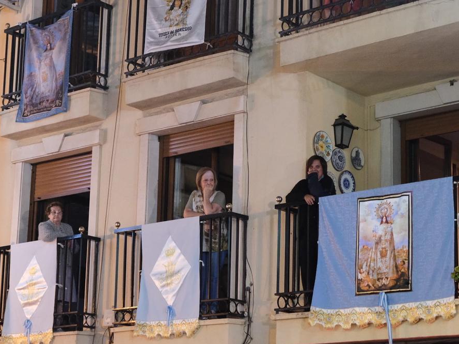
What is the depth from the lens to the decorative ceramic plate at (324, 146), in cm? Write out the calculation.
Opposite edges: (319, 130), (326, 161)
Actual span across the view ≈ 34.3 cm
Span in the image = √((326 - 319)² + (161 - 130)²) = 32 px
Focal length ≈ 1090 px
Distance = focal length × actual span / span in the image = 1090 × 34.3 / 32 = 1168.3 cm
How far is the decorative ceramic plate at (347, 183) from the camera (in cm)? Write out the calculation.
Opposite edges: (345, 170), (345, 193)
Actual span across the view ≈ 25.1 cm
Span in the image = 193 - 170 = 23 px
Distance = focal length × actual span / span in the image = 1090 × 25.1 / 23 = 1189.5 cm
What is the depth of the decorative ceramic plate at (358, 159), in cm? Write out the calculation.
Opposite edges: (355, 146), (358, 169)
Actual span across the view ≈ 25.9 cm
Span in the image = √((358 - 355)² + (169 - 146)²) = 23 px
Distance = focal length × actual span / span in the image = 1090 × 25.9 / 23 = 1227.4 cm
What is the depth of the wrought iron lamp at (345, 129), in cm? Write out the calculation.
Opposite edges: (349, 120), (335, 146)
Actual span across the view ≈ 32.5 cm
Span in the image = √((349 - 335)² + (146 - 120)²) = 30 px
Distance = focal length × actual span / span in the image = 1090 × 32.5 / 30 = 1180.8 cm
